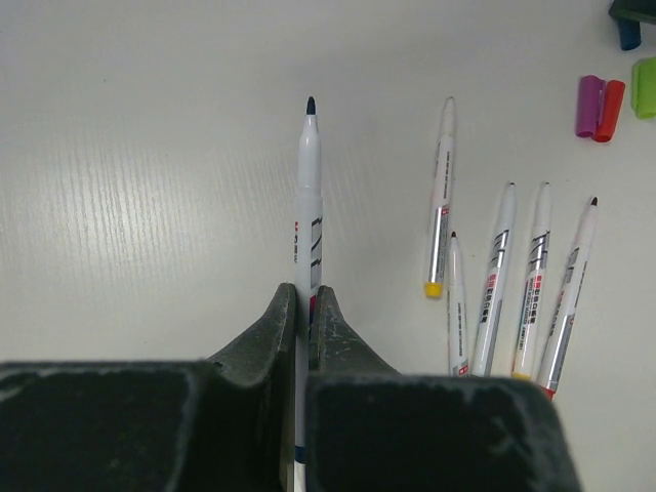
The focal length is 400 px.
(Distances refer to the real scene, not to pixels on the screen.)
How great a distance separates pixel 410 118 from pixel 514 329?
146 millimetres

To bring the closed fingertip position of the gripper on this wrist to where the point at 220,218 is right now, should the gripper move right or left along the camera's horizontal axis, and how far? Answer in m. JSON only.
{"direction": "left", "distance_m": 0.063}

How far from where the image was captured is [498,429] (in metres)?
0.031

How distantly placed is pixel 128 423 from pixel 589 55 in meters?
0.351

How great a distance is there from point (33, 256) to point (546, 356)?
0.303 meters

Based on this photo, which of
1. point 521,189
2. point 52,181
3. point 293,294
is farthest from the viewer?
point 521,189

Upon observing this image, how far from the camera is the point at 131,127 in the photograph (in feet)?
0.777

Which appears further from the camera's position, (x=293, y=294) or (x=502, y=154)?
(x=502, y=154)

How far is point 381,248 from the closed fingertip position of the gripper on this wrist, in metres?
0.099

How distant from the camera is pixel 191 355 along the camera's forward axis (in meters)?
0.221

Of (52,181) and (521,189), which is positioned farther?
(521,189)

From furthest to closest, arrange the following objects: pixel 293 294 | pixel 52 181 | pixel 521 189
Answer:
pixel 521 189, pixel 52 181, pixel 293 294

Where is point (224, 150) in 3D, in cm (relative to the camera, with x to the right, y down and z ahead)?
(-6.1, -5.9, 24.1)

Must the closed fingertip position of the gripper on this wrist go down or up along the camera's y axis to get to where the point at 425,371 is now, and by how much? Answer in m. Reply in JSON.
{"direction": "down", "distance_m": 0.053}

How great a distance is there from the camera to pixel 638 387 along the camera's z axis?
0.246 meters

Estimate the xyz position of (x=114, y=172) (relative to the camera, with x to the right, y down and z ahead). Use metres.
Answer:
(-0.124, -0.044, 0.232)

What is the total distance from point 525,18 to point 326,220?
0.203m

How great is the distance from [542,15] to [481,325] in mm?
221

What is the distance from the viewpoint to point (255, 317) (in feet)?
0.748

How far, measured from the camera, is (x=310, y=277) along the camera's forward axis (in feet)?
0.450

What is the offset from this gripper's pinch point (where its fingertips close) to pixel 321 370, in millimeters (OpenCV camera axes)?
(-2, 4, -74)

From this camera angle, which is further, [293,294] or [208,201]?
[208,201]

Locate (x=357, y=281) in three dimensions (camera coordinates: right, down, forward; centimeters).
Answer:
(1.8, 1.9, 23.7)

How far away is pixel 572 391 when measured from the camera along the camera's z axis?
241mm

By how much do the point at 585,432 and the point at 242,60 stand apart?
12.18 inches

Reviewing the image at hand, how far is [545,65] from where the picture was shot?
0.896 feet

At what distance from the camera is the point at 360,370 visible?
75 mm
